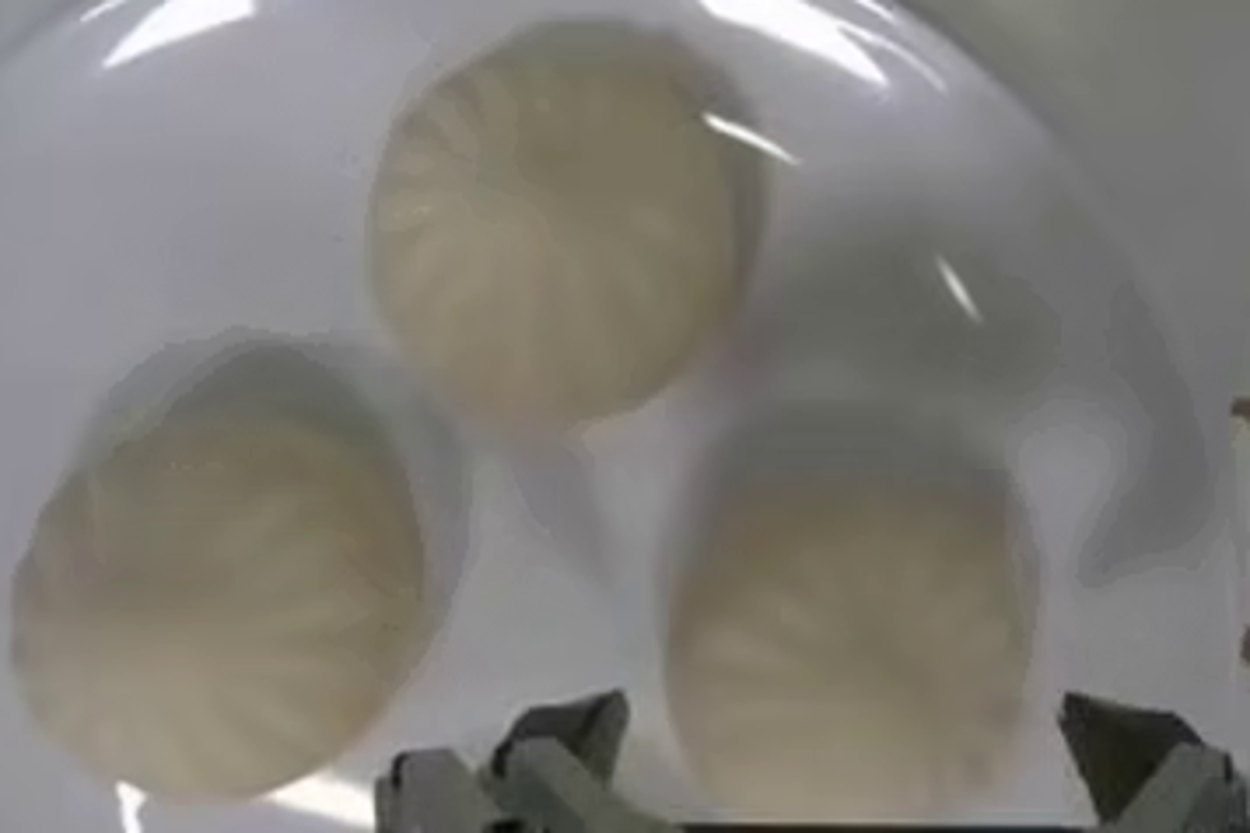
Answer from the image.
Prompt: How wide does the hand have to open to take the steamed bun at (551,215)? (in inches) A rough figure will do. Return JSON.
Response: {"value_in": 3}

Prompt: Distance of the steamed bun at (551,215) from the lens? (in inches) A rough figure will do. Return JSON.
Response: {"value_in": 9}

